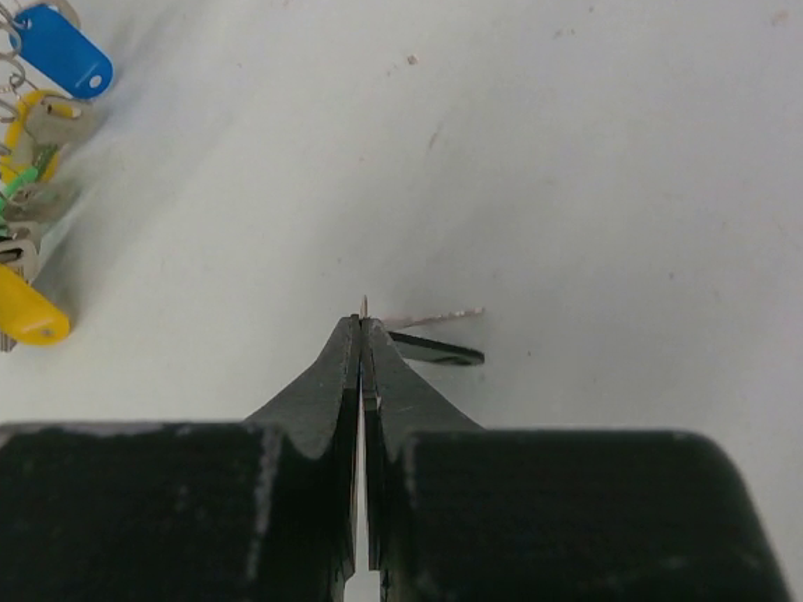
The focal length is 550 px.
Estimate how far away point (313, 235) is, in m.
0.212
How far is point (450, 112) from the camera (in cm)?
21.4
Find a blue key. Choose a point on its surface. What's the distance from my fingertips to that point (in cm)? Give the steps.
Where the fingertips would meet: pixel (360, 331), depth: about 14.9 cm
Blue key: pixel (56, 49), depth: about 21.3 cm
Ahead = object depth - fingertip depth = 21.3 - 14.9 = 6.4 cm
Right of the fingertips: about -12.0 cm
Down from the fingertips: about -10.3 cm
Straight-line distance = sqrt(ahead^2 + right^2 + down^2) = sqrt(6.4^2 + (-12.0)^2 + (-10.3)^2) = 17.1 cm
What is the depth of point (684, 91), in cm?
19.7
